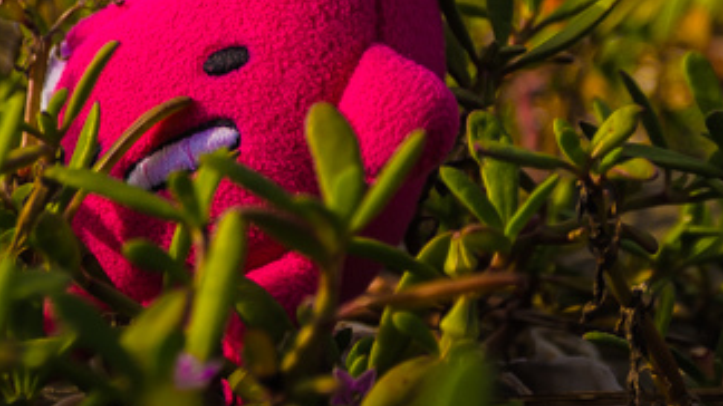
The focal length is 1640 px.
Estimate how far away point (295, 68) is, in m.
0.39
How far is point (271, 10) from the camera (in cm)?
39.6
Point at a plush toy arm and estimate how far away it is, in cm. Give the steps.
Position in the image: (398, 112)
Edges: (369, 50), (429, 175)
Apparent size = sqrt((429 - 369)^2 + (175 - 50)^2) = 139 px
True size: about 3.1 cm
Depth = focal length * true size / apparent size = 1640 * 3.1 / 139 = 36.6 cm
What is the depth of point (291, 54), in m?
0.39
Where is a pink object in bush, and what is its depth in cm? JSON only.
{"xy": [271, 65], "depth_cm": 39.0}
